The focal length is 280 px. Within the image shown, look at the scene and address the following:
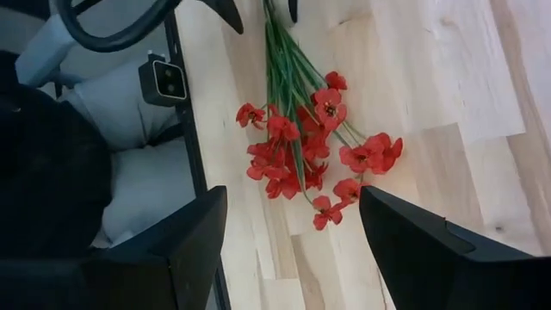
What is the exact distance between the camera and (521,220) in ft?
0.736

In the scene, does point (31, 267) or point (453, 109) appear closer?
point (31, 267)

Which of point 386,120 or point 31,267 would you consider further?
point 386,120

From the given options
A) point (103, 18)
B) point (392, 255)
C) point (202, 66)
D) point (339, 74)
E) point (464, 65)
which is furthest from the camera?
point (103, 18)

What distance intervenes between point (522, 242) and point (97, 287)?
0.976ft

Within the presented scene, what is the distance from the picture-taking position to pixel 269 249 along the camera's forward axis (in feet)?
1.042

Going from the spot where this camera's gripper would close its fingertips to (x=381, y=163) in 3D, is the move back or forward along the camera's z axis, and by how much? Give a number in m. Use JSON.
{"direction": "forward", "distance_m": 0.132}

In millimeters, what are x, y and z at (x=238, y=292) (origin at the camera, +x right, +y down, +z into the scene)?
(-43, 169, 337)

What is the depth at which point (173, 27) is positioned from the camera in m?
0.368

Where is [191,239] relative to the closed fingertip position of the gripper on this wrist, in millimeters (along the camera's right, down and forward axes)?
(-31, 3, -41)

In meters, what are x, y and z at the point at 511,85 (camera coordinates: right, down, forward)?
(0.194, -0.054, 0.225)

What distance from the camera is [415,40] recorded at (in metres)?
0.253

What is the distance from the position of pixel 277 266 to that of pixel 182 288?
270 mm

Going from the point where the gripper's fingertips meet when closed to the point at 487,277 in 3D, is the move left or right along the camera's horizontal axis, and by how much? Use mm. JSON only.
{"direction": "right", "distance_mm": 30}

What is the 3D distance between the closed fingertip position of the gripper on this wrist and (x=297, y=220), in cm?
20.3

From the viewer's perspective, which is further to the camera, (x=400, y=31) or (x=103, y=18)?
(x=103, y=18)

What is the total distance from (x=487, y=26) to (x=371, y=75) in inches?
3.84

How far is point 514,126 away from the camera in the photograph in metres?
0.225

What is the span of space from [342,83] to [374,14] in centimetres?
7.1

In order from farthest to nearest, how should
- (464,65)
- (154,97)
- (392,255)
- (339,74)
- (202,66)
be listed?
(202,66), (154,97), (339,74), (464,65), (392,255)

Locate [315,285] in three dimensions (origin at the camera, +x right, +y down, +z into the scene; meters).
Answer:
(0.044, 0.142, 0.296)

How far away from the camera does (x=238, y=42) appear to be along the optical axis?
329 millimetres

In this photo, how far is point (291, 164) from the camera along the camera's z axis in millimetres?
254

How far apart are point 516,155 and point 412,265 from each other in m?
0.220

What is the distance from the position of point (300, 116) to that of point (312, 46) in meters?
0.083

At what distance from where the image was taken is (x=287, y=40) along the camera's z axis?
29.0 cm

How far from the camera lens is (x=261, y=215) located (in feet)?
1.055
